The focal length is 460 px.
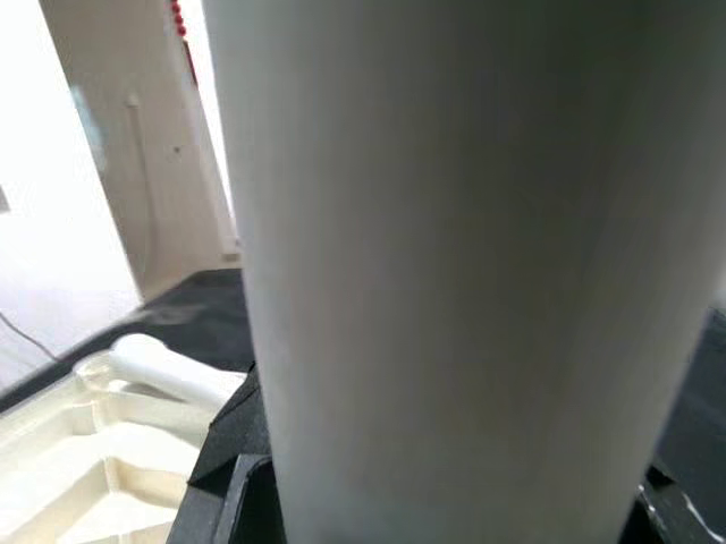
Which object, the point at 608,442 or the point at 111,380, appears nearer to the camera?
the point at 608,442

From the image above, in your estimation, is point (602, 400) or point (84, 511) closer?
point (602, 400)

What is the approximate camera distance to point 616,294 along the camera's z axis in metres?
0.046

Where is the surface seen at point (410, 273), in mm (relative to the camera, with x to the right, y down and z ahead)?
(5, 0, 47)

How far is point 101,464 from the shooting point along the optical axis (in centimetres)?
37.6

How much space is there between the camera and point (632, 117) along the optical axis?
41 mm

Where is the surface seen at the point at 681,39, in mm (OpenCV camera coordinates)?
(27, -19, 38)

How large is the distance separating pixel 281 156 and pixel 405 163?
1.3 centimetres

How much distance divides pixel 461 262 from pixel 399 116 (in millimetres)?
15

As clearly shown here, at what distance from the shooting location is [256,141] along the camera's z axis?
0.160ft

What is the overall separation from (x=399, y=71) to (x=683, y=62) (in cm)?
2.4

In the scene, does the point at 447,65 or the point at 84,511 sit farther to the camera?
the point at 84,511

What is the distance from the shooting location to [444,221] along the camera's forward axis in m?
0.045

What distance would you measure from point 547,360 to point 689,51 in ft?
0.101

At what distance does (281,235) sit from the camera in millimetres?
51

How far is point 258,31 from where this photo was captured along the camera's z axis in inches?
1.76

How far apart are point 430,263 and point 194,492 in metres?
0.047

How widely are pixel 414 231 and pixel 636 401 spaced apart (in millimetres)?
33

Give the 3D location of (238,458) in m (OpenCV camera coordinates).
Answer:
(-0.017, 0.027, 0.065)

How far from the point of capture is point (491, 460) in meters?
0.053

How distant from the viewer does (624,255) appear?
0.045m
